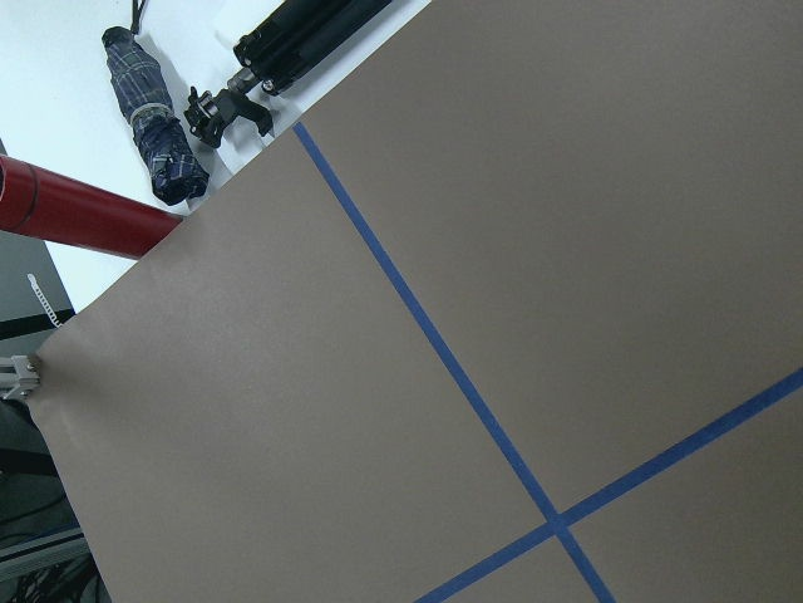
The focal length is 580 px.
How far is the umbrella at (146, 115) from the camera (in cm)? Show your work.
Actual size ≈ 5.1 cm
Edges: (129, 122), (171, 105)
Size in pixels = √((171 − 129)² + (122 − 105)²) = 45 px
Distance = focal length × actual size / size in pixels = 580 × 5.1 / 45 = 65.7 cm
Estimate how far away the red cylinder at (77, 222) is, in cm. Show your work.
Actual size ≈ 5.9 cm
Edges: (71, 243), (90, 186)
Size in pixels = √((90 − 71)² + (243 − 186)²) = 60 px
Distance = focal length × actual size / size in pixels = 580 × 5.9 / 60 = 57.0 cm
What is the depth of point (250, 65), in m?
0.62
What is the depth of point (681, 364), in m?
0.41
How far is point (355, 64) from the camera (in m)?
0.64
